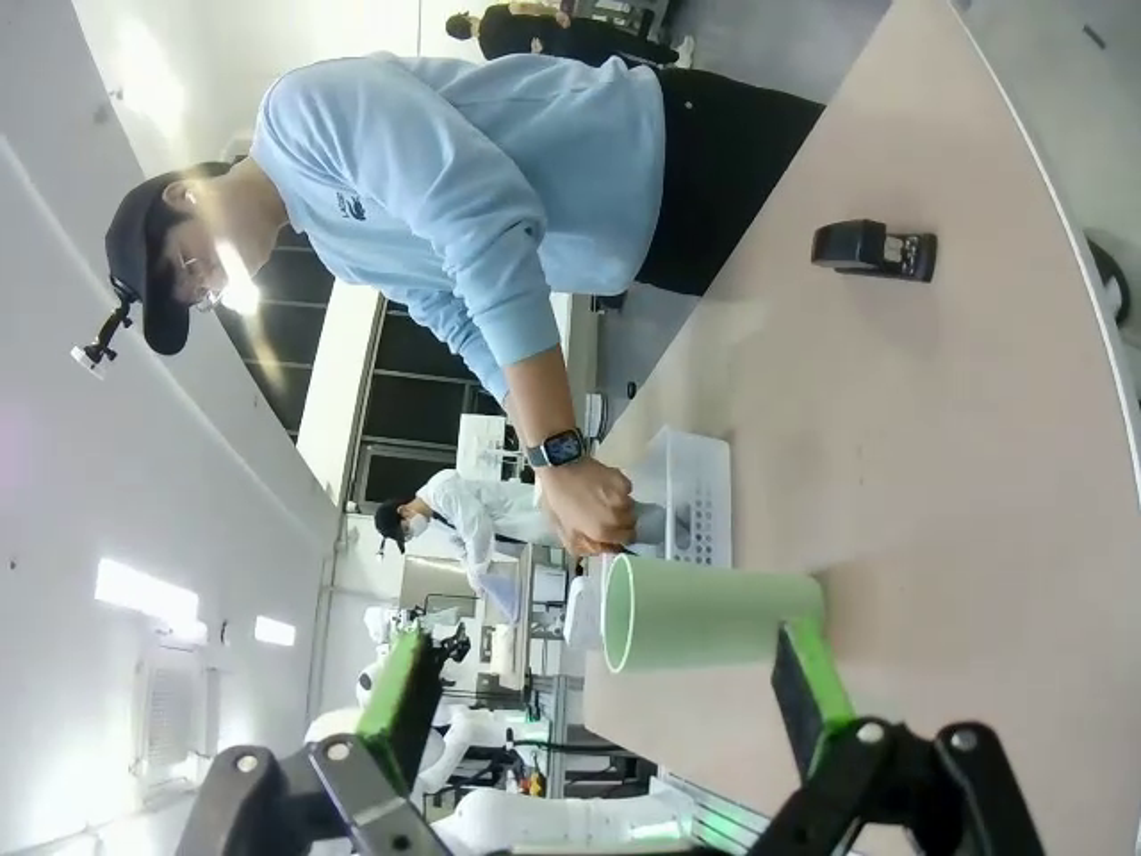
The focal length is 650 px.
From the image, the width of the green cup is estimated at 2.8 inches.
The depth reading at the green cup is 16.7 inches.
